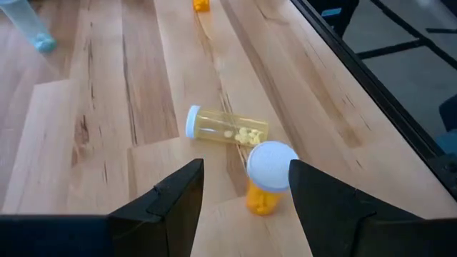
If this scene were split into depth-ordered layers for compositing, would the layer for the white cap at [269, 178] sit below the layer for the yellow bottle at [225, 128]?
no
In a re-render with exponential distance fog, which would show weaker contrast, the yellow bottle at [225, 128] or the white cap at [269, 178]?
the yellow bottle
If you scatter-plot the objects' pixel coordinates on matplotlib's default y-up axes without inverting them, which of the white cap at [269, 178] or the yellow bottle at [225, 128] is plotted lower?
the yellow bottle
